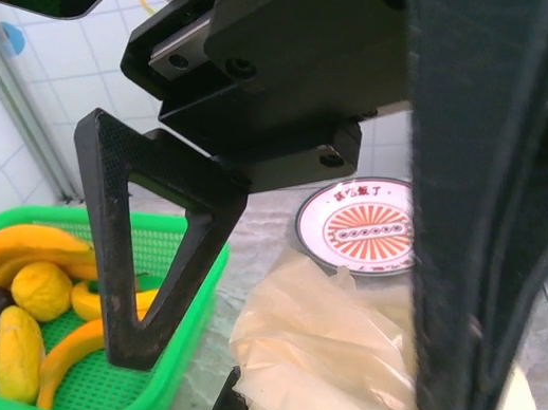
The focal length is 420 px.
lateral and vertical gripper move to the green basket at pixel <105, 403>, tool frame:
Left: 15 centimeters and down: 27 centimeters.
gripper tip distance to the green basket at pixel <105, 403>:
39 centimeters.
